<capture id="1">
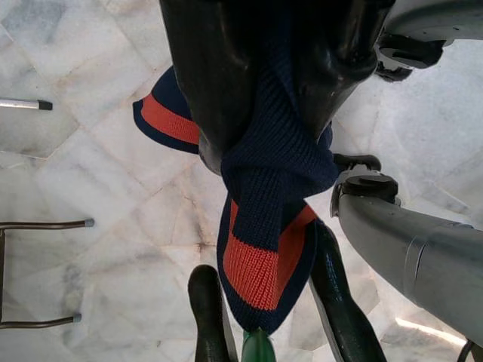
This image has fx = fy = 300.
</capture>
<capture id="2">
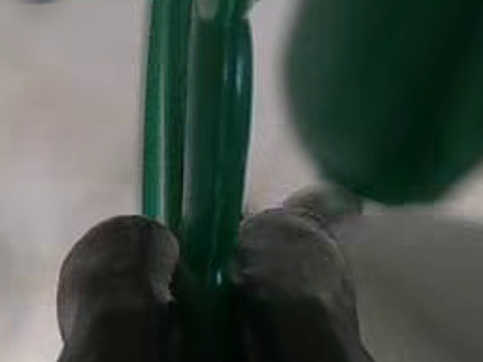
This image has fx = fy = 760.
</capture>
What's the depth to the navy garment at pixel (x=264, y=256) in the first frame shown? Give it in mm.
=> 64 mm
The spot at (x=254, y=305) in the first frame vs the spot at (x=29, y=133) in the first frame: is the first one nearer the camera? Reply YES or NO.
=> YES
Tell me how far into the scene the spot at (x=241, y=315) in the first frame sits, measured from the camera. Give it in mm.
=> 72 mm
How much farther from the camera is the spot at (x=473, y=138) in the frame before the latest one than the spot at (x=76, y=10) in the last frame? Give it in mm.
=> 143 mm
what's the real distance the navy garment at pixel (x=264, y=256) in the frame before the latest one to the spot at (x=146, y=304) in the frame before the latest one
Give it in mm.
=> 1076 mm
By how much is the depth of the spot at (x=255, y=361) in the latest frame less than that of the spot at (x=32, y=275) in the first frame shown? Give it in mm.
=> 964 mm
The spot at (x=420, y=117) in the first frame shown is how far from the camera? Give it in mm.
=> 720 mm
